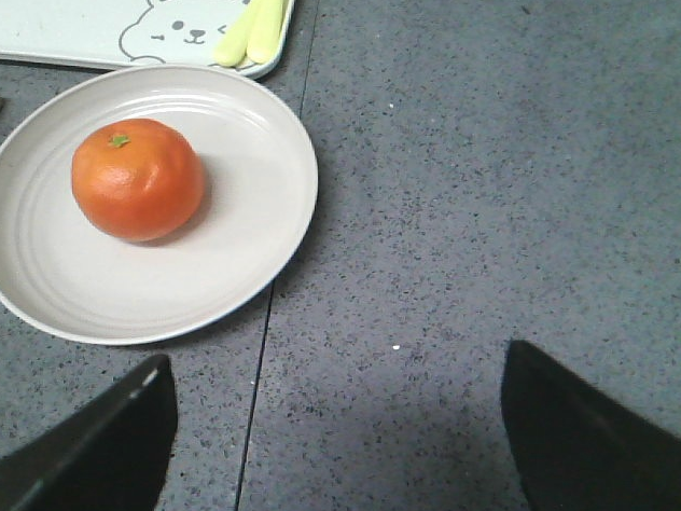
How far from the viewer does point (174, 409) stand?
0.110m

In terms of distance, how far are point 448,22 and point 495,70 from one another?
0.202ft

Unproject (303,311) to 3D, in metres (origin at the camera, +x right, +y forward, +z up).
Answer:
(-0.021, 0.294, -0.031)

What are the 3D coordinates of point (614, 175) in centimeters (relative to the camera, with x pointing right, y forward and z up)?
(17.4, 33.5, 5.1)

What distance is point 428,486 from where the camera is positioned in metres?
0.250

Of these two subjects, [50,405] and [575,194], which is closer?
[50,405]

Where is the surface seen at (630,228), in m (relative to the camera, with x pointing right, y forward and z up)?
(0.173, 0.316, 0.016)

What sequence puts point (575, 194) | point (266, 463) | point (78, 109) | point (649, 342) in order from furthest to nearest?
point (78, 109)
point (575, 194)
point (649, 342)
point (266, 463)

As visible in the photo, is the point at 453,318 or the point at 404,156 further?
the point at 404,156

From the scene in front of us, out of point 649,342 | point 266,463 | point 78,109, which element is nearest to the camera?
point 266,463

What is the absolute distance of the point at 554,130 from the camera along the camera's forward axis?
354 mm

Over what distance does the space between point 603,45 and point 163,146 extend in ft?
1.073

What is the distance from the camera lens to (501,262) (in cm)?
30.6

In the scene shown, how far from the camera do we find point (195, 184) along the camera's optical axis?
30.2 centimetres

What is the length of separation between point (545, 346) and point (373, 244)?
0.358ft

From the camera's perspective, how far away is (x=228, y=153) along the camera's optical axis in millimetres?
348

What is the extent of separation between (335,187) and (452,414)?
0.153 m

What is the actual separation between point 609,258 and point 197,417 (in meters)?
0.243

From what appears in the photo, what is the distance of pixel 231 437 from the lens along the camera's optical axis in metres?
0.262

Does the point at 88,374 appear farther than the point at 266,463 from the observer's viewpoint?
Yes

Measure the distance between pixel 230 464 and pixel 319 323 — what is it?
8.2cm

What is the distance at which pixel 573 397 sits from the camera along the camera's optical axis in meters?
0.089

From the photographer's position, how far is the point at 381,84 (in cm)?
37.8
